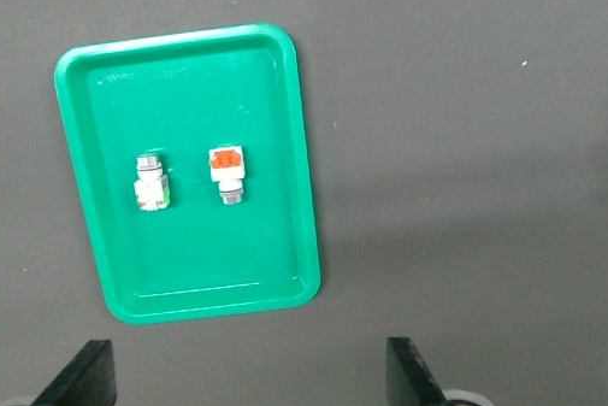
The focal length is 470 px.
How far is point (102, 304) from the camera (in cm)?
60.1
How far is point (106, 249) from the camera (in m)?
0.555
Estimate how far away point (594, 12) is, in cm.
52.1
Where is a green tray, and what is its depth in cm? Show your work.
Position in the image: (179, 96)
Edge pixels: (171, 35), (204, 316)
Span in the image = √((204 − 171)² + (316 − 35)²) = 283 px
True span ≈ 33.3 cm
Distance from the camera = focal length × true span / span in the image = 470 × 33.3 / 283 = 55.3 cm
